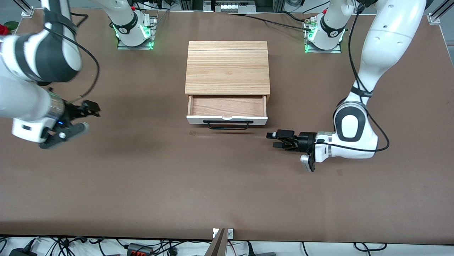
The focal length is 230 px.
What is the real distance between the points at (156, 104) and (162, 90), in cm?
8.1
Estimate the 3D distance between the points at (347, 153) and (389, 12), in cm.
40.3
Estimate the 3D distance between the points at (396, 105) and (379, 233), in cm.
62.2
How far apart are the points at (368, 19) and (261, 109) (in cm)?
92.3
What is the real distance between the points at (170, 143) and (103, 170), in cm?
31.8
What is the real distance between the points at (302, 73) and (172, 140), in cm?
74.9
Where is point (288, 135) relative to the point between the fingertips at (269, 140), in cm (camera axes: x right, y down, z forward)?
4.5, -2.1, -9.8
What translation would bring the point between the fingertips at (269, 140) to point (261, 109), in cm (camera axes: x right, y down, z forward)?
-1.4, -12.6, 10.7
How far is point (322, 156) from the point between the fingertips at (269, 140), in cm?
21.4
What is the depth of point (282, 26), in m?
1.315
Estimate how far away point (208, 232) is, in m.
0.969
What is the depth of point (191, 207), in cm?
100.2
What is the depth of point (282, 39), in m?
1.285
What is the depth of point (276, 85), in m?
1.191
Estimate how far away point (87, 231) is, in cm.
96.9
